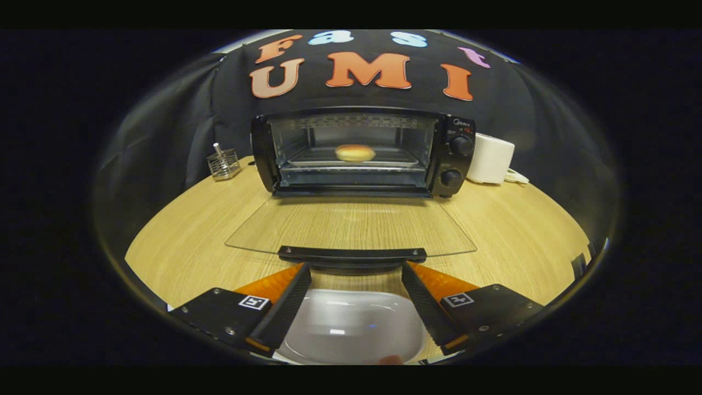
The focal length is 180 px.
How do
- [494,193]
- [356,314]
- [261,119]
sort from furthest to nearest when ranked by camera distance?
[494,193] > [261,119] > [356,314]

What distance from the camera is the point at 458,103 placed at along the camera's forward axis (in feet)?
2.077

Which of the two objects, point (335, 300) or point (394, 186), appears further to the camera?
point (394, 186)

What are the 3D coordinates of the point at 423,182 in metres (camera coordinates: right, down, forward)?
(0.116, -0.035, 0.289)

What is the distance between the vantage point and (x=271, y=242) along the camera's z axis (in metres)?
0.208

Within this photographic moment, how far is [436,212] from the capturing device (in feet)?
0.878

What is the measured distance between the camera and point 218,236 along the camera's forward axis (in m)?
0.211

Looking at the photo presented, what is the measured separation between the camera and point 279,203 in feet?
0.963

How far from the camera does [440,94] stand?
62.6 centimetres

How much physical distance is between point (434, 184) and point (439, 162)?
0.154 ft

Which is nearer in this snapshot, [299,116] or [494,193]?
[299,116]

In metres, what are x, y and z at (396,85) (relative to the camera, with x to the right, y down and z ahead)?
(0.188, -0.611, 0.628)

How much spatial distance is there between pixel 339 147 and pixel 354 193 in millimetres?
103

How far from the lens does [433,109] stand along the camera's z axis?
67.4 centimetres

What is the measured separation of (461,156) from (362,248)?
0.216 metres

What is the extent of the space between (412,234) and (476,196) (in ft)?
0.715

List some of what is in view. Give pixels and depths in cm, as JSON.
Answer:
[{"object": "toaster oven", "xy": [362, 152], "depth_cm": 29.2}, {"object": "door", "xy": [351, 228], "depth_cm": 23.7}]

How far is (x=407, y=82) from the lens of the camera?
611 millimetres
